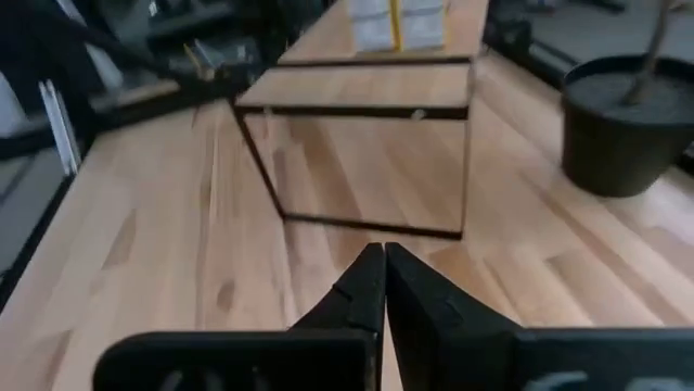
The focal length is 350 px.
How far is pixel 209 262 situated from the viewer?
38.0 centimetres

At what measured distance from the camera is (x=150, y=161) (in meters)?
0.554

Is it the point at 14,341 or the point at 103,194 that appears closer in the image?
the point at 14,341

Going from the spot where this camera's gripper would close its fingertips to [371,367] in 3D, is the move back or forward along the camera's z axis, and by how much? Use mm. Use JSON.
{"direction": "back", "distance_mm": 72}

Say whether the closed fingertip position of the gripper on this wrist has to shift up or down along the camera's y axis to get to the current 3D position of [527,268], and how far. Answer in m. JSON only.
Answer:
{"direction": "down", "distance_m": 0.045}

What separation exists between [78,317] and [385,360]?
1.039 ft

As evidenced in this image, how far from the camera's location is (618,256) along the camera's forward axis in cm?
30.2

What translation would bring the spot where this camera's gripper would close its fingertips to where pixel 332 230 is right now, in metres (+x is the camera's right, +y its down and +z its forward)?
(-0.033, 0.019, 0.272)

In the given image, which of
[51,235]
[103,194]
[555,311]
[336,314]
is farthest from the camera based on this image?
[103,194]

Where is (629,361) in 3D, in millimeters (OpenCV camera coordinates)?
(28, 17, 35)

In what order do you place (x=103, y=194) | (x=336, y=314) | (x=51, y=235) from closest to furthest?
(x=336, y=314) < (x=51, y=235) < (x=103, y=194)

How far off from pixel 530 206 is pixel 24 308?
0.547 meters

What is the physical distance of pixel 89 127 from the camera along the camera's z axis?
63.8 cm

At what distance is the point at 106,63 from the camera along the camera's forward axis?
25.34 inches

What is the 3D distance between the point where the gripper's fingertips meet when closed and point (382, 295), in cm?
3.9

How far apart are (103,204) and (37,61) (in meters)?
0.275

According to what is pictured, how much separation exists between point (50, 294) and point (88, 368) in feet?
0.423

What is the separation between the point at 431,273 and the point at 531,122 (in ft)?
1.455

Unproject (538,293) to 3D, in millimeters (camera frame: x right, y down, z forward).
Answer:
(153, 81, 291)

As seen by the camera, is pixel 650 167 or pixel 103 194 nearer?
pixel 650 167

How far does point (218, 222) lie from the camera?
42.3 centimetres

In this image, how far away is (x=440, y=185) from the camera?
0.401 meters

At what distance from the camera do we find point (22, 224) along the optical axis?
49.3 cm

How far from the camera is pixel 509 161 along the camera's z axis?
409 millimetres

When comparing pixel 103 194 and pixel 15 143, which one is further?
pixel 15 143

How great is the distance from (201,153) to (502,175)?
0.429 metres

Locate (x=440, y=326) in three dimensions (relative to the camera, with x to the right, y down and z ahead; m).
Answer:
(0.015, 0.022, 0.059)
